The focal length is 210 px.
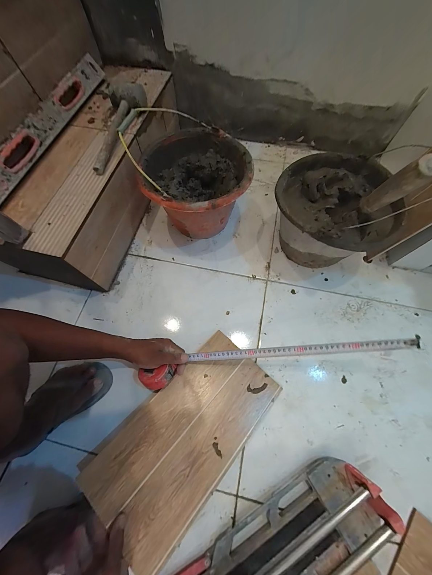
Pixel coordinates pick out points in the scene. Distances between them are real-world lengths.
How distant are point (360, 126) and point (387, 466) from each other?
1.001 meters

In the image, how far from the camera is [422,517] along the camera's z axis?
406 millimetres

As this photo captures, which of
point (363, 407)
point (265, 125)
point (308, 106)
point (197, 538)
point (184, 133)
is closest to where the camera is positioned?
point (197, 538)

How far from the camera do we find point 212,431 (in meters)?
0.436

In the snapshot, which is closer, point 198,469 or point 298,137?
point 198,469

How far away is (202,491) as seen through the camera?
1.279 feet

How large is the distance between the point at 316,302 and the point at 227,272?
266 mm

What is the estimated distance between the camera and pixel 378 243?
43.0 centimetres

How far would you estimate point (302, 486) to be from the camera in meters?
0.426

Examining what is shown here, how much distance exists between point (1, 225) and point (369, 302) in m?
0.869

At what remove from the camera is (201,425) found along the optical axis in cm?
44.0

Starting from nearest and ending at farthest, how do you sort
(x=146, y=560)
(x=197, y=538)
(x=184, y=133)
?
(x=146, y=560)
(x=197, y=538)
(x=184, y=133)

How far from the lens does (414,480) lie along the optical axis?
1.409ft

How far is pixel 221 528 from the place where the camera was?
15.95 inches

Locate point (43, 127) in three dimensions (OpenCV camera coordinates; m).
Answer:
(-0.442, -0.412, 0.530)

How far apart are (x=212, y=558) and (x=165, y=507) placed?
0.131 m

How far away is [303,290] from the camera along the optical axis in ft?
1.954

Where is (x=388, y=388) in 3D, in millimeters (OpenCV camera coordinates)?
(412, 241, 492)

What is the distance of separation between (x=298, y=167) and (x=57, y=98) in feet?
2.239

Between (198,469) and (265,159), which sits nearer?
(198,469)

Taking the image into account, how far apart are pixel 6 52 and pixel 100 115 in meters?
0.196

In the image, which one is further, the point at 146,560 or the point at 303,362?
the point at 303,362

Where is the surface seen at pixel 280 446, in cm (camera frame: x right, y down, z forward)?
(14.2, 34.9, 45.4)
